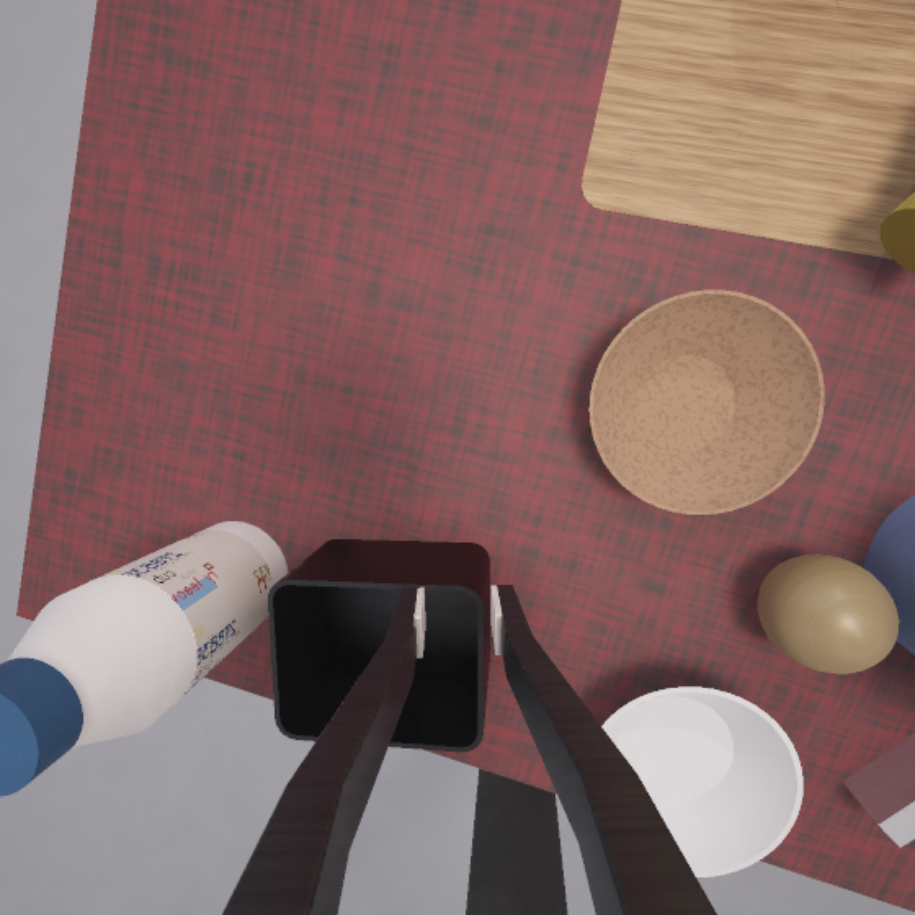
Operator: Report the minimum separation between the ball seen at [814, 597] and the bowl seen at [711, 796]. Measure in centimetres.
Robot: 2
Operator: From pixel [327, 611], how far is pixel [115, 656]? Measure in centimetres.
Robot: 10
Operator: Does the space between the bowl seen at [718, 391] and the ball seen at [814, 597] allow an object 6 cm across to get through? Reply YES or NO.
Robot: NO
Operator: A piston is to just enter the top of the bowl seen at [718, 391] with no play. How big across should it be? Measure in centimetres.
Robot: 8
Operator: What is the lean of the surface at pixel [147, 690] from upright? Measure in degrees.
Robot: 28
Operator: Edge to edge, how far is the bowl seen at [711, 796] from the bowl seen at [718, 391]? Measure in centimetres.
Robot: 7
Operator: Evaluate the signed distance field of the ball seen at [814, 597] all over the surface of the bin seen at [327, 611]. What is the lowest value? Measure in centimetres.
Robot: 11
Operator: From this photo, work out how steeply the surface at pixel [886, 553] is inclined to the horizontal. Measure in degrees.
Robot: 86
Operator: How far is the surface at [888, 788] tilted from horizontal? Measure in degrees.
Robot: 90
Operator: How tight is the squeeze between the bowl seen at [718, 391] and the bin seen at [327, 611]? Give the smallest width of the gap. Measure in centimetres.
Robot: 6
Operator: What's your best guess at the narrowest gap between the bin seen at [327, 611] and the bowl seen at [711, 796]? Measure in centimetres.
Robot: 5
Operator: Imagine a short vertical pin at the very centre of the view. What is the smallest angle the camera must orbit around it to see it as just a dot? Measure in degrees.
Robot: 10
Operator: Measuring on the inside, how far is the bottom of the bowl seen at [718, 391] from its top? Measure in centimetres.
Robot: 2
